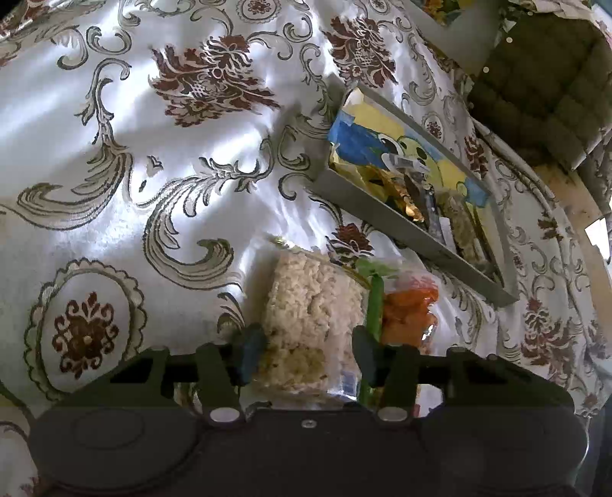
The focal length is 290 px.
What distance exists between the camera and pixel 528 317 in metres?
0.37

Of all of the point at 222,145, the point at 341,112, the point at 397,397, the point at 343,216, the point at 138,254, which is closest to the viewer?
the point at 397,397

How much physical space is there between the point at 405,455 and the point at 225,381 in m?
0.05

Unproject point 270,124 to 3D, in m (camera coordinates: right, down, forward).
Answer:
(-0.040, -0.141, 0.263)

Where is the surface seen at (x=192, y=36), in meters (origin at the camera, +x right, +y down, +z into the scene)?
(-0.145, -0.281, 0.247)

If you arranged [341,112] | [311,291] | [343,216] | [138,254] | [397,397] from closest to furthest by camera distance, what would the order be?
[397,397] < [138,254] < [311,291] < [343,216] < [341,112]

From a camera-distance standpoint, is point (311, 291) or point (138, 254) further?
point (311, 291)

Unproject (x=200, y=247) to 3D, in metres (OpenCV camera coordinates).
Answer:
(-0.067, -0.011, 0.165)

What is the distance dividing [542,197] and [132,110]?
73.9 centimetres

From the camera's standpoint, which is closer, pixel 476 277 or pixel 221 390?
pixel 221 390

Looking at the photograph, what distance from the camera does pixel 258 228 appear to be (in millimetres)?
206

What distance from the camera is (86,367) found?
97mm

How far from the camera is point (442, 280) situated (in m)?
0.32

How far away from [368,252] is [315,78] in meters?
0.27

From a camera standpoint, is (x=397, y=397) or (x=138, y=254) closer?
(x=397, y=397)

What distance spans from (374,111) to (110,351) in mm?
454

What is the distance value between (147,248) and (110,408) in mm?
107

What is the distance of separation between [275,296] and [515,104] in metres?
0.85

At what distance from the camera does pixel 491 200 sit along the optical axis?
0.48 m

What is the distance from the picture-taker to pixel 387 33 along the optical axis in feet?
1.35

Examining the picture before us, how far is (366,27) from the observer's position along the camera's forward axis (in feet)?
1.28

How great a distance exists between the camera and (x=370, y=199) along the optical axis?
0.27 metres

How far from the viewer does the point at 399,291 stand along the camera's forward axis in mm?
242
